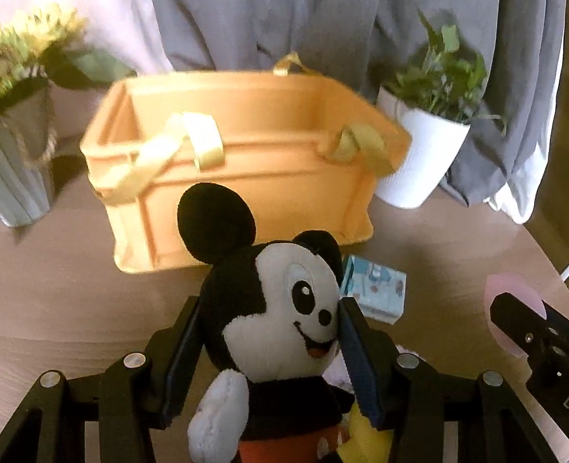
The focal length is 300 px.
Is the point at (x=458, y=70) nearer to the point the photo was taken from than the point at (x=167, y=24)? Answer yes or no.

Yes.

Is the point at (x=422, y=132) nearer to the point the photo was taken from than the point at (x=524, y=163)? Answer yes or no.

Yes.

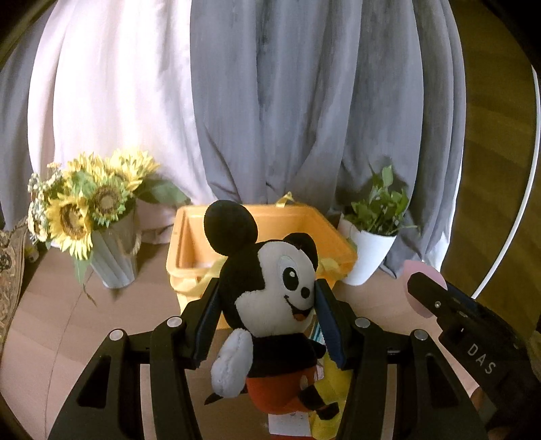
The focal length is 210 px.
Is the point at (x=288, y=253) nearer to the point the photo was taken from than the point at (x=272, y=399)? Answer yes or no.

No.

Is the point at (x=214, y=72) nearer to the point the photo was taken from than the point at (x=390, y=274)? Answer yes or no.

Yes.

